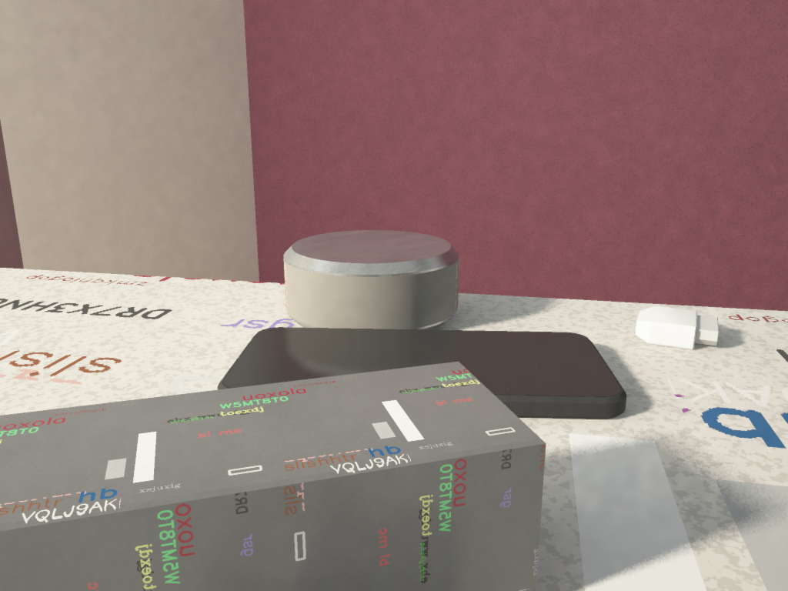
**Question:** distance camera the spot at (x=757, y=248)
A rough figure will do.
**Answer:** 2268 mm

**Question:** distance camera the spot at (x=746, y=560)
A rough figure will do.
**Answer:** 157 mm

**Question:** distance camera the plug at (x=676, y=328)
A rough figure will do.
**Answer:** 288 mm

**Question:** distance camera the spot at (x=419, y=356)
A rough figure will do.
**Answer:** 259 mm

